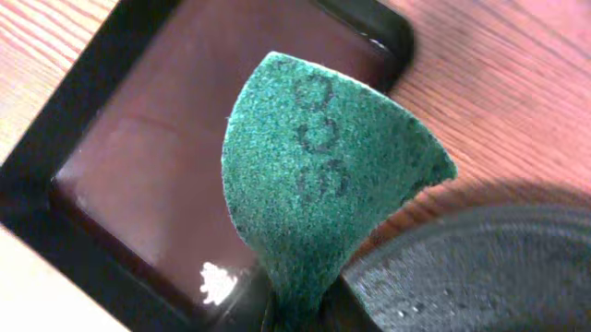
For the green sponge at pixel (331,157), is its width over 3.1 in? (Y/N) N.
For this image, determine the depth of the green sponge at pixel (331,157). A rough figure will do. Approximately 3 in.
